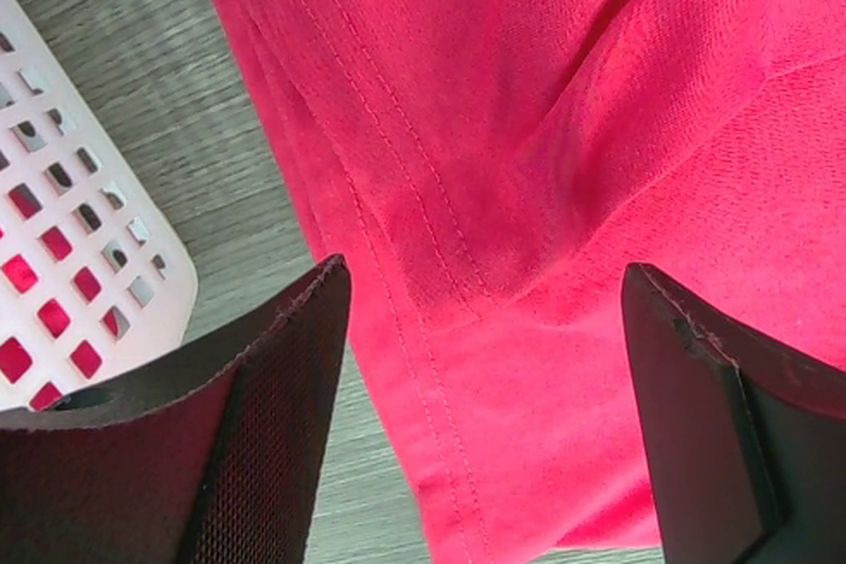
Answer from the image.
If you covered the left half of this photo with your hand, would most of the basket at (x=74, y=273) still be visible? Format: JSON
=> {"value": "no"}
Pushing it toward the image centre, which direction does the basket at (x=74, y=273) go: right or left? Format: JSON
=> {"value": "right"}
